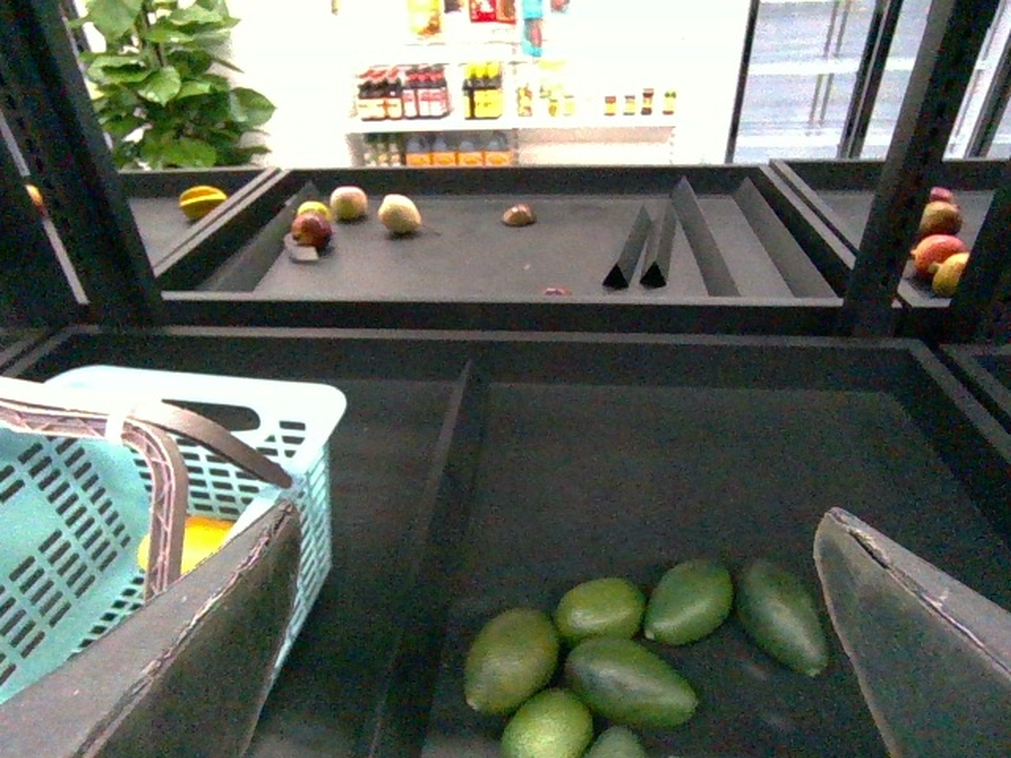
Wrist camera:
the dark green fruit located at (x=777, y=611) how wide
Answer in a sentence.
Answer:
Side to side, the width of the dark green fruit located at (x=777, y=611) is about 6.0 centimeters.
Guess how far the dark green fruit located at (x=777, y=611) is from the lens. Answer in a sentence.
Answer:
Along the camera's viewing axis, the dark green fruit located at (x=777, y=611) is 51.0 centimeters out.
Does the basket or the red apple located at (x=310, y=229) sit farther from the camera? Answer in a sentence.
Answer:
Comparing the basket with the red apple located at (x=310, y=229), the object at greater depth is the red apple.
